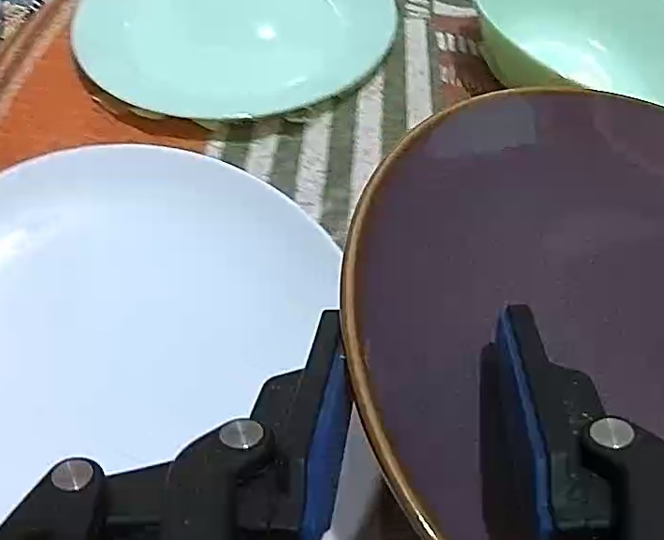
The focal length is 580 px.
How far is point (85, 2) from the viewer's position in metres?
0.283

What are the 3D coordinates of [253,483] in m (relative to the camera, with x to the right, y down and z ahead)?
(-0.012, 0.031, 0.080)

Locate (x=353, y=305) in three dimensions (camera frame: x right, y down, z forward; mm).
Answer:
(4, 7, 115)

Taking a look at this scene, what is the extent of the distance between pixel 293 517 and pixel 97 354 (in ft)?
0.476

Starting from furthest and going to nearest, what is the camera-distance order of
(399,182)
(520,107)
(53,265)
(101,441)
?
1. (53,265)
2. (101,441)
3. (520,107)
4. (399,182)

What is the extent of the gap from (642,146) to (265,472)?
0.150m

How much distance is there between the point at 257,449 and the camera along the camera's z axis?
3.27 inches

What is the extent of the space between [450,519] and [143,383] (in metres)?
0.130

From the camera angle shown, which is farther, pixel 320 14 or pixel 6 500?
pixel 320 14

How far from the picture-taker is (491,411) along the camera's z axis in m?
0.116

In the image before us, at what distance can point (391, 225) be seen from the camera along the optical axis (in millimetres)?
130

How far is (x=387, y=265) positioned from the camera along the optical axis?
0.126 m

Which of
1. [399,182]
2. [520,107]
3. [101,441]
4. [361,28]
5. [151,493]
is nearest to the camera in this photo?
[151,493]

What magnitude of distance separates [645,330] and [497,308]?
0.047 m

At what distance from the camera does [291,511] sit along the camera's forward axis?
7.6 cm

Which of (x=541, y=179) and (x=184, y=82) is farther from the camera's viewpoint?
(x=184, y=82)

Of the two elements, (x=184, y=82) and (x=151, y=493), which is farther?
(x=184, y=82)

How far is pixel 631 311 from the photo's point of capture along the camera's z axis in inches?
5.55

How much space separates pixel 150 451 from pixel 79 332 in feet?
0.171

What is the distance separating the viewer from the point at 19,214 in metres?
0.210

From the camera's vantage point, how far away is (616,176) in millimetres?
157

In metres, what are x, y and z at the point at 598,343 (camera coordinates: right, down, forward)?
(0.066, 0.020, 0.134)

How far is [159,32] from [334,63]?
10.3cm
